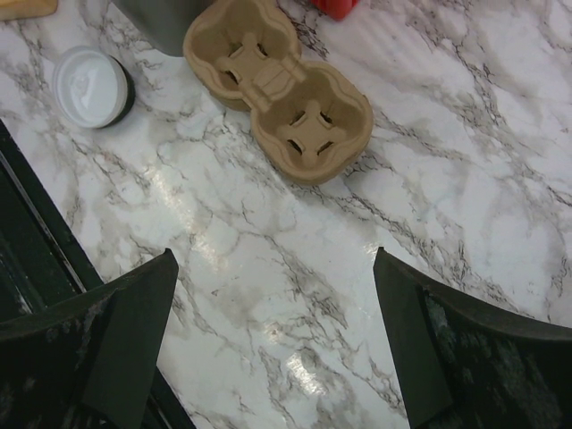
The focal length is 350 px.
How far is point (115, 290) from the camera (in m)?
0.103
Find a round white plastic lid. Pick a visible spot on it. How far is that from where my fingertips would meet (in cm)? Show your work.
Where the fingertips would meet: at (274, 262), depth: about 14.9 cm
Round white plastic lid: at (90, 80), depth: about 41.9 cm
Forward = object depth - fingertip depth = 41.9 - 14.9 = 27.0 cm
Right of the fingertips: about -23.3 cm
Down from the fingertips: about -18.3 cm
Straight-line distance = sqrt(forward^2 + right^2 + down^2) = sqrt(27.0^2 + (-23.3)^2 + (-18.3)^2) = 40.1 cm
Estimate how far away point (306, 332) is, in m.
0.389
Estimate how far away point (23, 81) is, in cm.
46.5
